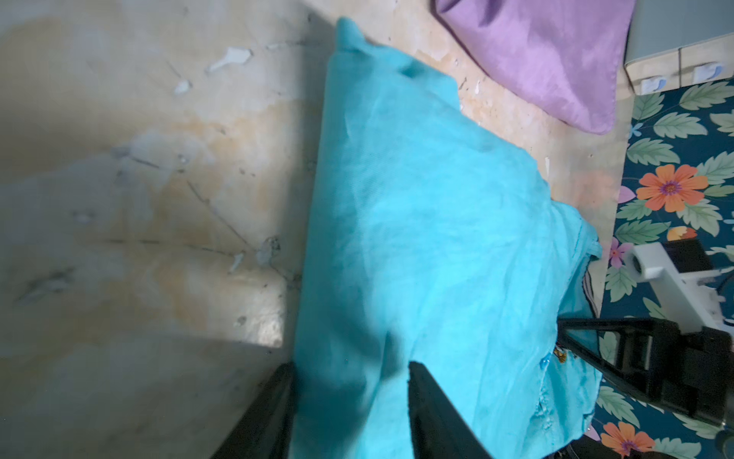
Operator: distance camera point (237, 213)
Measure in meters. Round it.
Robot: 0.08
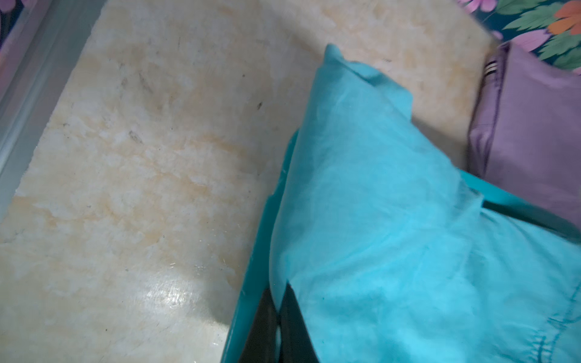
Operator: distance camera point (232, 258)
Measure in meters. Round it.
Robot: 0.22
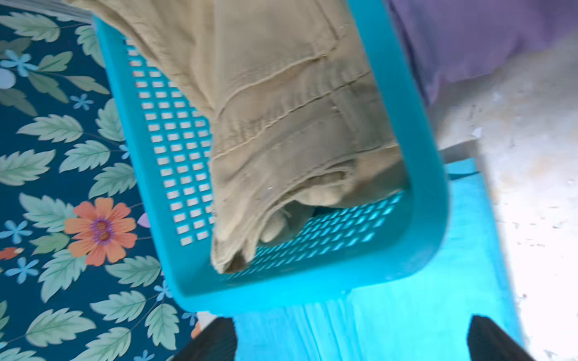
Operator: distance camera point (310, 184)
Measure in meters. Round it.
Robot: 0.18
